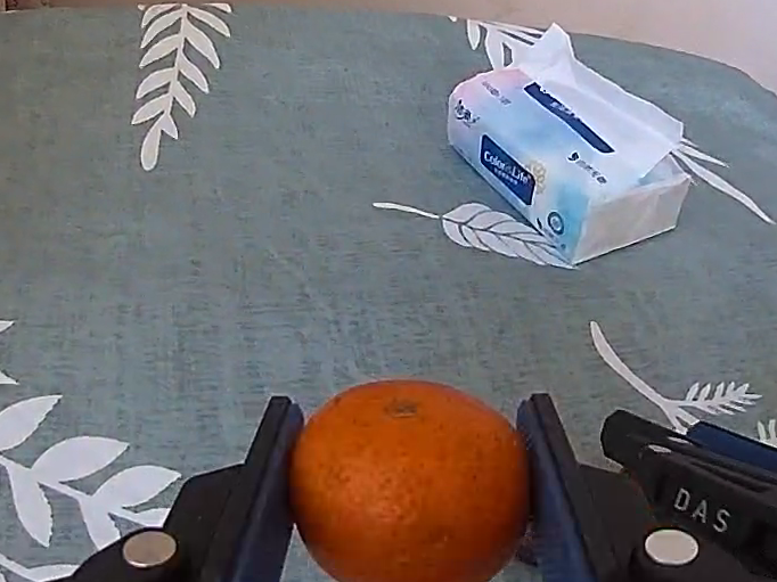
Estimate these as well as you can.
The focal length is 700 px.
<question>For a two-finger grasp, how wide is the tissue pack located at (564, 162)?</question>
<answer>Close to 10cm.</answer>
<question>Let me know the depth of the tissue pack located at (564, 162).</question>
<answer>Depth: 37cm.</answer>
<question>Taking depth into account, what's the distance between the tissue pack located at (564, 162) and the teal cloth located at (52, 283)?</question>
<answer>It's about 27cm.</answer>
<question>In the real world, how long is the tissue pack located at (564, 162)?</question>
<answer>I make the tissue pack located at (564, 162) about 14cm.</answer>
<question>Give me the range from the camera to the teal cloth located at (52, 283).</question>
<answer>The camera is 30cm from the teal cloth located at (52, 283).</answer>
